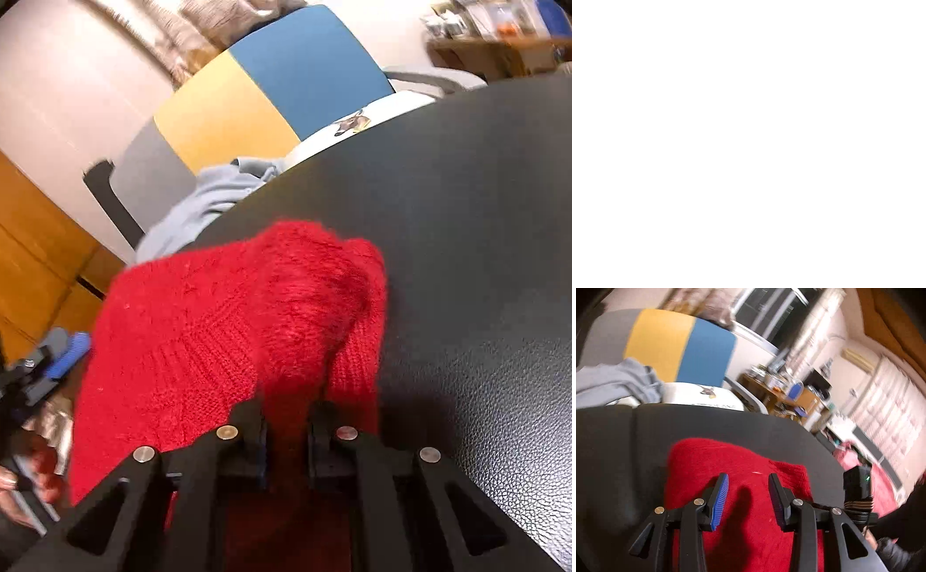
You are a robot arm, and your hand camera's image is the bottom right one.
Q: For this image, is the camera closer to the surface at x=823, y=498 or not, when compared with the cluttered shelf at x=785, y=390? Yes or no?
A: Yes.
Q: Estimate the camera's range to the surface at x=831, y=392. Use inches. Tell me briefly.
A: The range from the camera to the surface at x=831, y=392 is 98.5 inches.
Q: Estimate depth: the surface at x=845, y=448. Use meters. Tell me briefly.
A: From where the picture was taken, the surface at x=845, y=448 is about 1.577 meters away.
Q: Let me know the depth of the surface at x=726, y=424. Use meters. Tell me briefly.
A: The distance from the camera to the surface at x=726, y=424 is 0.398 meters.
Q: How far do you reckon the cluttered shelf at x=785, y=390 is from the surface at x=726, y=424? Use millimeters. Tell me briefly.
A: The distance from the cluttered shelf at x=785, y=390 to the surface at x=726, y=424 is 1317 millimeters.
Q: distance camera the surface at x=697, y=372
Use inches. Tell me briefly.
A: The surface at x=697, y=372 sits 30.5 inches from the camera.
